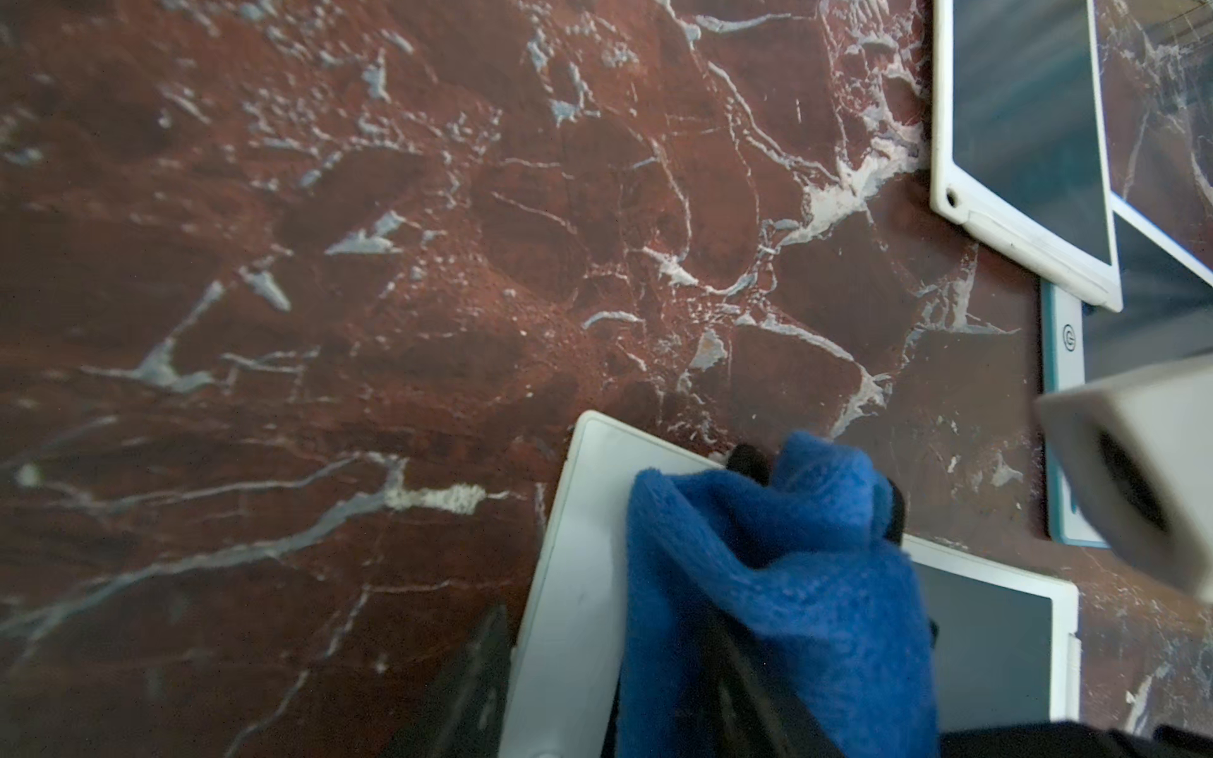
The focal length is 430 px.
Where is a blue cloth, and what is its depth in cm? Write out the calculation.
Location: (781, 554)
Endpoints: (628, 595), (920, 595)
Size in pixels = 920 − 628 = 292 px
Physical size ≈ 5.9 cm
Distance from the camera = focal length × physical size ÷ size in pixels = 430 × 5.9 ÷ 292 = 8.7 cm
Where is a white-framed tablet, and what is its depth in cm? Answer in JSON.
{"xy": [1021, 185], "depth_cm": 19.5}
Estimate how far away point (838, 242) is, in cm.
15.6
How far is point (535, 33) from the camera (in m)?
0.12
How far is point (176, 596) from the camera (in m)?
0.08
